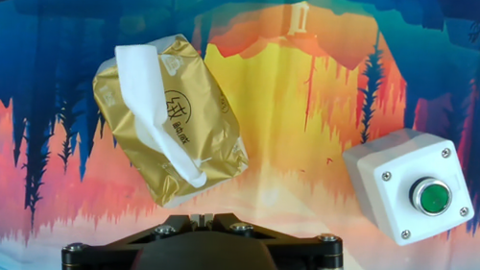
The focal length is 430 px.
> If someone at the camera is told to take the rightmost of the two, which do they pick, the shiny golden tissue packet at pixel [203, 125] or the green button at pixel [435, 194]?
the green button
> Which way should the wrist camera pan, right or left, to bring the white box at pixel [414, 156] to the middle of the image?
right
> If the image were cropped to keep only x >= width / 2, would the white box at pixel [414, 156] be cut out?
no
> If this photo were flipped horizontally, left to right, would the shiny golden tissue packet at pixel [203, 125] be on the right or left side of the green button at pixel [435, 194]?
right
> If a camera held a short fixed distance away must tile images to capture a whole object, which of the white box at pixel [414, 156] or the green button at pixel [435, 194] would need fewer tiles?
the green button
